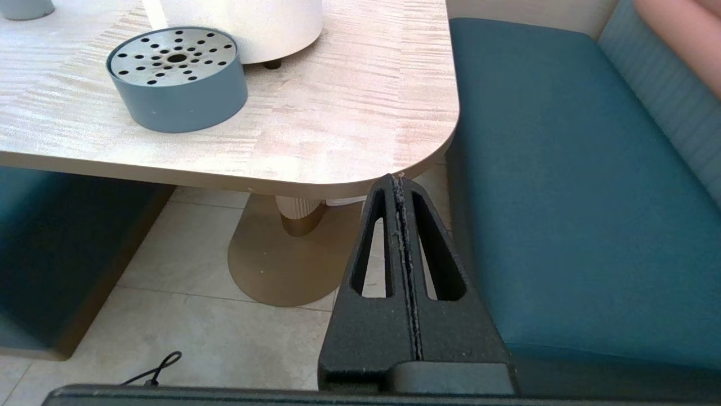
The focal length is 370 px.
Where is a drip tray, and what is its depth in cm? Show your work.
Position in the image: (179, 78)
Edges: (120, 95), (241, 63)
Apparent span = √((241 − 120)² + (95 − 63)²) = 125 px
Actual span ≈ 11.4 cm
Distance from the camera = focal length × actual span ÷ apparent span = 370 × 11.4 ÷ 125 = 33.7 cm
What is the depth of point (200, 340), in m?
0.954
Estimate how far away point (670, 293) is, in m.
0.616
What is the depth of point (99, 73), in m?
0.415
